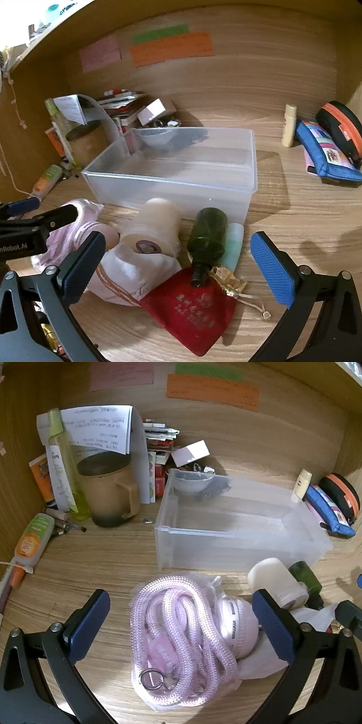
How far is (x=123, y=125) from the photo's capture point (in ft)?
1.213

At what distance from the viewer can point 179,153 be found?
1.205 ft

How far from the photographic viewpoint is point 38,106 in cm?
33.1

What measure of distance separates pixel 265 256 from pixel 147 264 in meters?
0.094

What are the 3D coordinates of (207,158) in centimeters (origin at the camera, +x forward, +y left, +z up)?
(34.9, -5.4, 4.5)

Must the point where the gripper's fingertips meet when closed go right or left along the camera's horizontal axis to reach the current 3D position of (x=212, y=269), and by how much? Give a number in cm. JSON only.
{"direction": "right", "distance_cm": 3.6}

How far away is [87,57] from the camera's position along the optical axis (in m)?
0.355

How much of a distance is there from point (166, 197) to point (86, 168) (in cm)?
14.4

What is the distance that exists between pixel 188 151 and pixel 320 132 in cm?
29.0

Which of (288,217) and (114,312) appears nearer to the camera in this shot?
(114,312)

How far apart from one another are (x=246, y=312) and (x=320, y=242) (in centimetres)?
13.6

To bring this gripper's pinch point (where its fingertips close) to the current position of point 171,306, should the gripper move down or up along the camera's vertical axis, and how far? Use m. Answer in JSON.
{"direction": "down", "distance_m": 0.069}

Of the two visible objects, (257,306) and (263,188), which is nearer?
(257,306)

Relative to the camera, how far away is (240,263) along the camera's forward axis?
17.8 cm

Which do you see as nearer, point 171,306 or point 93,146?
point 171,306

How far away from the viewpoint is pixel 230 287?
148mm

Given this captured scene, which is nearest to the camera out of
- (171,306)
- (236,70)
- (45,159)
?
(171,306)

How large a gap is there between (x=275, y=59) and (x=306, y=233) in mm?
354

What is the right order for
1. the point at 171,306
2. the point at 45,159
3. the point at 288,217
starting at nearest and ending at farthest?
the point at 171,306 → the point at 288,217 → the point at 45,159

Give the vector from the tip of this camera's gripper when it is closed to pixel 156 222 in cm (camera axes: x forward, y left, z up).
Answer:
(4.6, 2.3, -0.2)

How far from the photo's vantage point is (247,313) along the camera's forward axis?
12.9 centimetres

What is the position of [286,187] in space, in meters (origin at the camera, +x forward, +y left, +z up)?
(0.256, -0.182, -0.010)

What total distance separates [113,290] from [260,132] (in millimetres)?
439

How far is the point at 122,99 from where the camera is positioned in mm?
352

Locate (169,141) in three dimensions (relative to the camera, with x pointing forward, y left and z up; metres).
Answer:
(0.353, 0.024, 0.082)

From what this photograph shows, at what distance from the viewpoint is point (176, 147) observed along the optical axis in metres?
0.360

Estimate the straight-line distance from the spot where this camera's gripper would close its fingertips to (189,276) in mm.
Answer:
58
